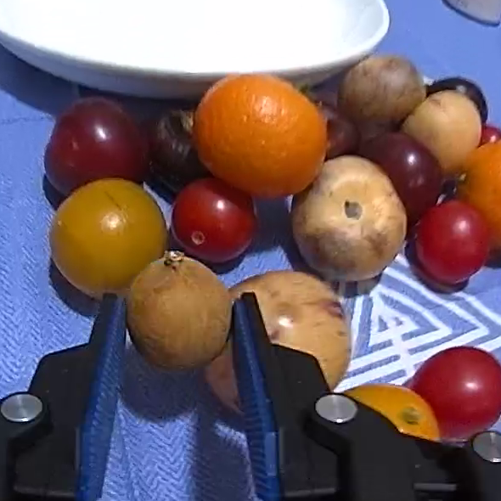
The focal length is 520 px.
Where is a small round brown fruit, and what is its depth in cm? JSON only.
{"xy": [177, 298], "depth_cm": 10.9}
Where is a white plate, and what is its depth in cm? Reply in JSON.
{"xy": [149, 7], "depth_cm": 32.4}
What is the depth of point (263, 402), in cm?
7.9
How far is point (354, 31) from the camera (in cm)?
30.0
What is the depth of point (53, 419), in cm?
7.5
